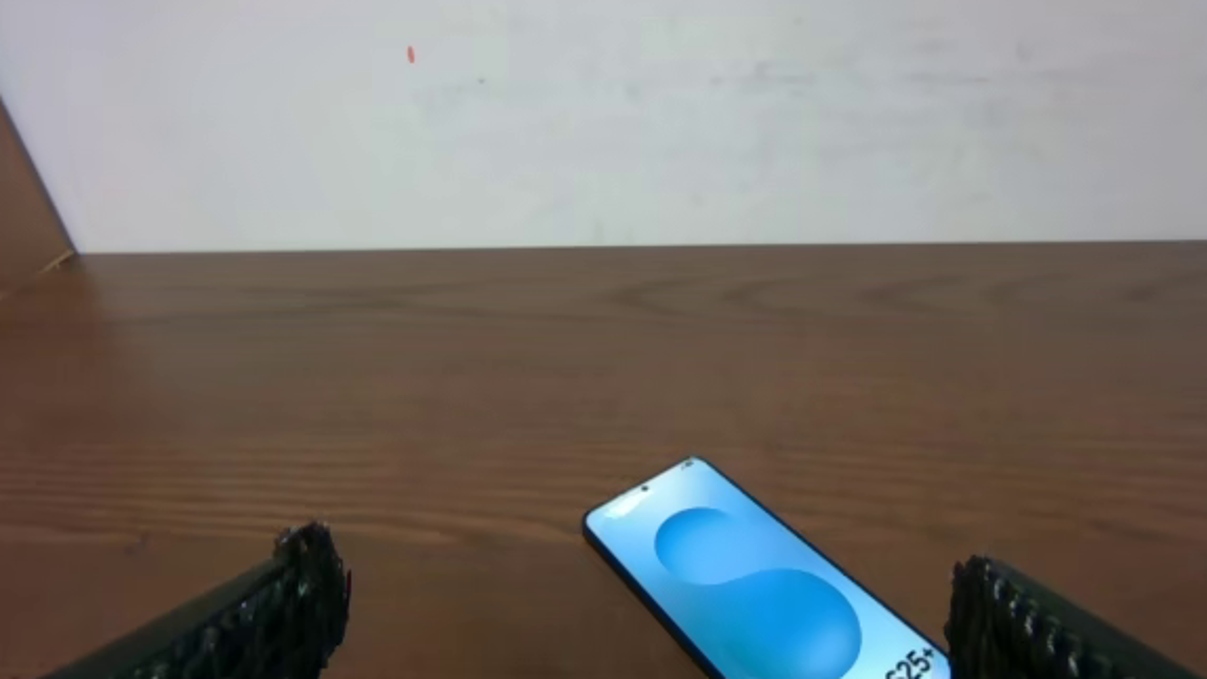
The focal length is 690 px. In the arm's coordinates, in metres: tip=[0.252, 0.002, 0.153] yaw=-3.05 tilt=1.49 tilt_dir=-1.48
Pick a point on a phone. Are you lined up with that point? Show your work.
Phone: pixel (812, 654)
Where the gripper would land if lowered straight down: below the image
Offset right in the image ≈ 0.061 m
Offset up in the image ≈ 0.099 m
Image right, in the arm's axes = (cos(yaw), sin(yaw)) = (cos(-3.05), sin(-3.05)) = (-0.996, -0.091)
Image up, in the arm's axes = (-sin(yaw), cos(yaw)) = (0.091, -0.996)
Move = offset right × image right + offset up × image up = 0.061 × (-0.996, -0.091) + 0.099 × (0.091, -0.996) = (-0.052, -0.104) m
Target = tip + move = (0.252, 0.002) + (-0.052, -0.104) = (0.200, -0.102) m
Length of the move = √((-0.052)² + (-0.104)²) = 0.116 m
Lined up (within 0.02 m)? 0.116 ≥ 0.02, so no
